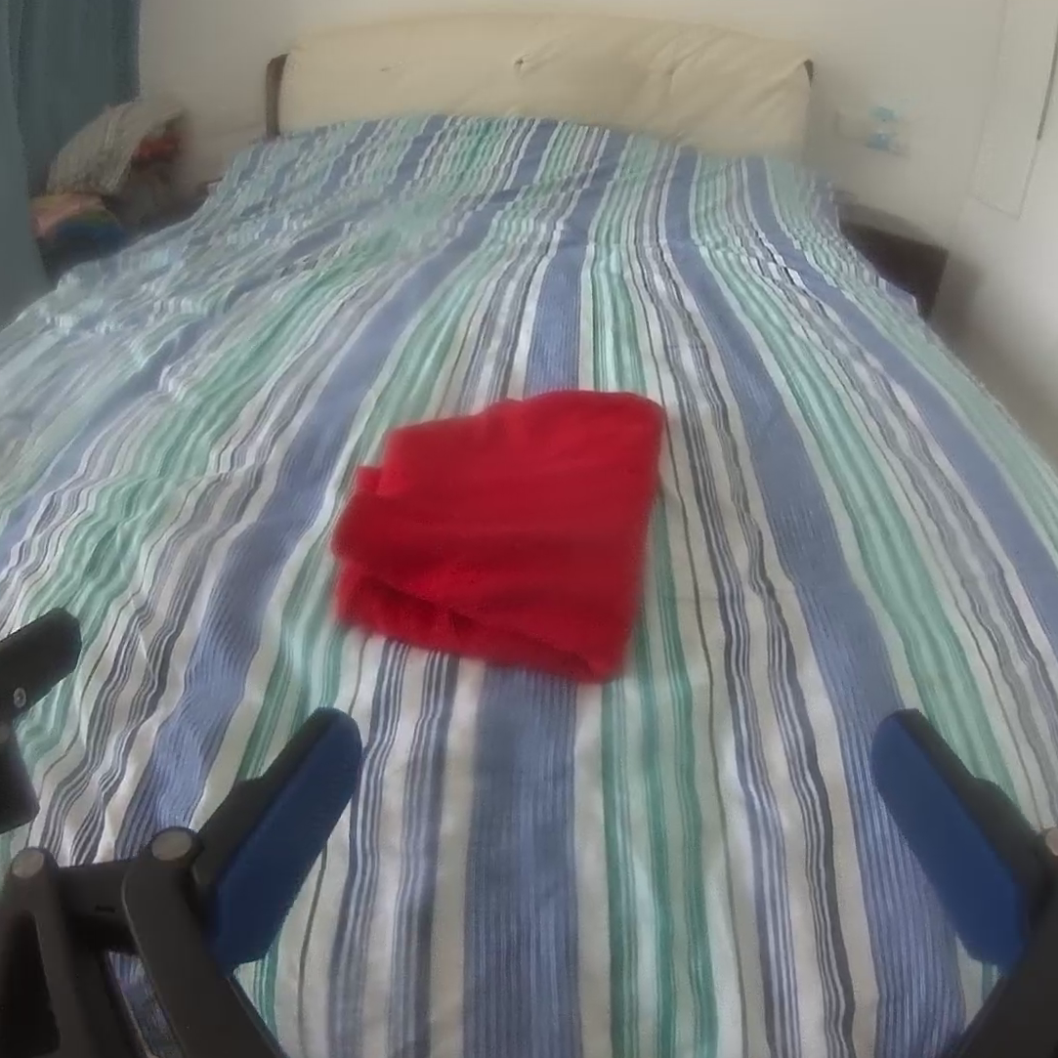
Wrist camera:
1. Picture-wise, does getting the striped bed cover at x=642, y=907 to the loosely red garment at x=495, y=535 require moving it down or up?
up
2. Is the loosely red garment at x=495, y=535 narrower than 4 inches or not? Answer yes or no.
no
